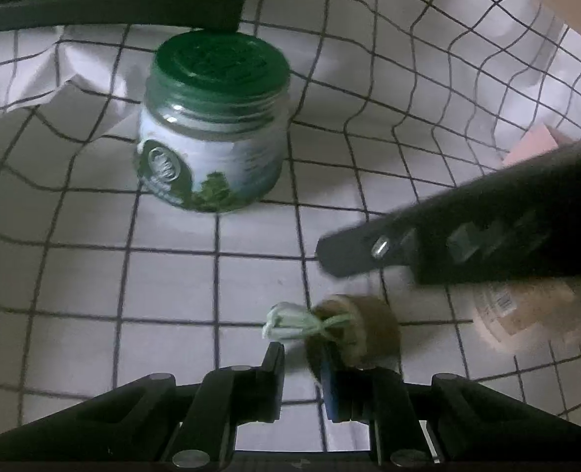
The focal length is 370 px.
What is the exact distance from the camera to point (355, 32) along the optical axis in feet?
0.81

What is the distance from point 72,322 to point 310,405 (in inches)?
4.74

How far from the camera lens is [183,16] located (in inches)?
6.05

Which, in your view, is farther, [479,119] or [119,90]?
[479,119]

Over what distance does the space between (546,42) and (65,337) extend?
467mm

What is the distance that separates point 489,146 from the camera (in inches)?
13.79

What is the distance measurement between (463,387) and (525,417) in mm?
21

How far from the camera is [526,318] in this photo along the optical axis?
0.17 m

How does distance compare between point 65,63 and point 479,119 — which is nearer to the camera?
point 65,63

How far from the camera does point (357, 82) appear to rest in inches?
10.28

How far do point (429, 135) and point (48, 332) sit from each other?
324 mm

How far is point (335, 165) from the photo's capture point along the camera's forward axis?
25.7 centimetres

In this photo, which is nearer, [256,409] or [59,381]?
[256,409]

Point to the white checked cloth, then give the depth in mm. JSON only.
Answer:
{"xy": [101, 282], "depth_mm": 167}

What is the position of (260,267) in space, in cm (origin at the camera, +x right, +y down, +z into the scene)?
(-1.6, 1.7, 19.6)

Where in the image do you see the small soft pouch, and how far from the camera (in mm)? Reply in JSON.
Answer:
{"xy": [356, 331], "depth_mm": 155}

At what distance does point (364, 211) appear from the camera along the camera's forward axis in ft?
0.79

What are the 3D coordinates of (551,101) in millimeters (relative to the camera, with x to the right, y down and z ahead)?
(303, -165, 336)

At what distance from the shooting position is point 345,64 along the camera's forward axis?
253 millimetres
